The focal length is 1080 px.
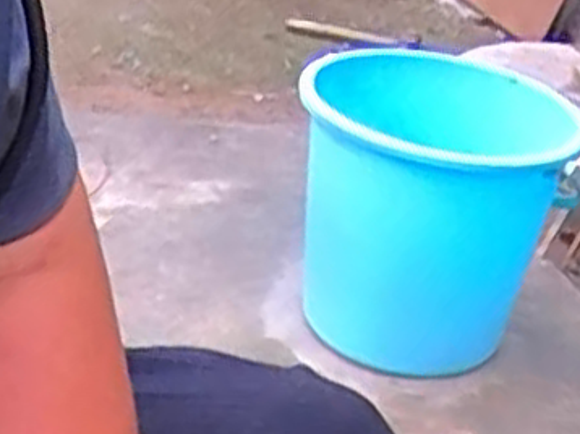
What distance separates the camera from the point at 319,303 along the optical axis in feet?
4.70

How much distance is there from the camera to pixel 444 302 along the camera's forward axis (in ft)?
4.59

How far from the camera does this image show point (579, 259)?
5.496ft

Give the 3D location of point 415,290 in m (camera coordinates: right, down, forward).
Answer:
(0.165, 0.097, 1.406)

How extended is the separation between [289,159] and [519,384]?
696 millimetres

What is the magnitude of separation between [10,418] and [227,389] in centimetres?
11.8

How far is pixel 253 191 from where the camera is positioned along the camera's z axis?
5.899 feet

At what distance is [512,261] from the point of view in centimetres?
143.6

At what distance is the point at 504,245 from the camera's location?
4.495ft

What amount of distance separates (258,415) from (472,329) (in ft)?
3.45

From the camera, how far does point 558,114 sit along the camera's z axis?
1.27 m

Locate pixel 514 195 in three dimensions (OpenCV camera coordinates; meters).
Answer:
(0.264, -0.026, 1.265)

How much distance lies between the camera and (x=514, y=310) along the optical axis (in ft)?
4.79

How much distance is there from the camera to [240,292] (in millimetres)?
1573

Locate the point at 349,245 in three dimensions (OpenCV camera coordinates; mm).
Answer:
(76, 36, 1374)
